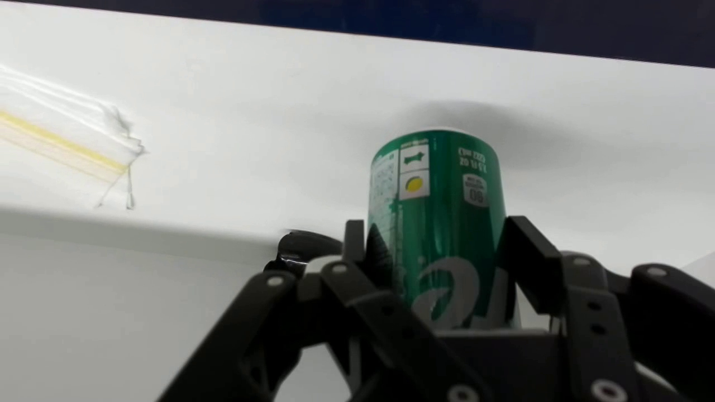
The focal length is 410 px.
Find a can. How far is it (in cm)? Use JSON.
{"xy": [438, 223], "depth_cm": 14.2}
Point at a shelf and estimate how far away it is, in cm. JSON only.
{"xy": [252, 139], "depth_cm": 25.5}
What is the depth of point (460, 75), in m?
0.191
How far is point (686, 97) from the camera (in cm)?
18.5
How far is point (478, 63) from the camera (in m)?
0.184
